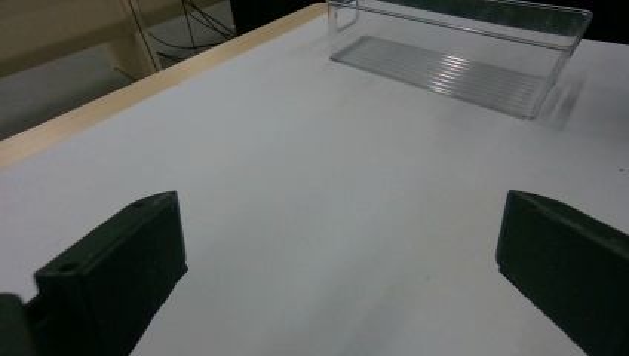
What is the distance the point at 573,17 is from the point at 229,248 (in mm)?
389

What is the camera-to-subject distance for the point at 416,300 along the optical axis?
0.650 feet

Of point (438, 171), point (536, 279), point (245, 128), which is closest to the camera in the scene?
point (536, 279)

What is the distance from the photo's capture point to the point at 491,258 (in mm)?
216

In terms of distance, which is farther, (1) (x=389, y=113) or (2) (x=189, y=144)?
(1) (x=389, y=113)

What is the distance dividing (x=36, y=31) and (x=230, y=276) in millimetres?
1559

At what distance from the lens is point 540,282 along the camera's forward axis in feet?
0.275

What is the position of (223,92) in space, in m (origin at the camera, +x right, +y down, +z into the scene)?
(-0.109, -0.103, 0.385)

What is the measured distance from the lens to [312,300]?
20.0 centimetres

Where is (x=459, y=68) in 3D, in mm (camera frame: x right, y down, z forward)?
(173, -131, 382)

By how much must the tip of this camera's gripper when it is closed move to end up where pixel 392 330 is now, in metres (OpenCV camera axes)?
(0.036, 0.081, 0.073)

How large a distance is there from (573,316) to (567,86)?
388 mm

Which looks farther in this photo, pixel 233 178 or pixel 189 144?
pixel 189 144

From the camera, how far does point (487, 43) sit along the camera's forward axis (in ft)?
1.041

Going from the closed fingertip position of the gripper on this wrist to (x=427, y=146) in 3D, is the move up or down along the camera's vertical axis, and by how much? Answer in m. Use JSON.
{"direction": "up", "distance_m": 0.038}

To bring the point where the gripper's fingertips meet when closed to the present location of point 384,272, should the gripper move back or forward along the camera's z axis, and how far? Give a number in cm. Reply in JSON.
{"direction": "forward", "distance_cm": 9.9}

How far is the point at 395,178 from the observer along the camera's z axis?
273 mm

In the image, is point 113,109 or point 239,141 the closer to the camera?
point 239,141

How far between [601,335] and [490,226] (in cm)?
17.9

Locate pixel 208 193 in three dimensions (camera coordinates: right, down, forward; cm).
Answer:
(-8.8, 1.3, 26.8)

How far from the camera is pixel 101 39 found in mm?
1399

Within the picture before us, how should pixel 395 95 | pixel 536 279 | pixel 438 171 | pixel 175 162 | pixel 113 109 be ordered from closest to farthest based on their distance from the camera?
pixel 536 279 → pixel 438 171 → pixel 175 162 → pixel 395 95 → pixel 113 109

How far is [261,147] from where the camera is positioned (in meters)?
0.309

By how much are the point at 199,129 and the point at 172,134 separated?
0.027 m

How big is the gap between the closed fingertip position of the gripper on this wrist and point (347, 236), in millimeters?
125

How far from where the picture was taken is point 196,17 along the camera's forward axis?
5.817 feet

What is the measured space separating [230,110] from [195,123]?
4.1cm
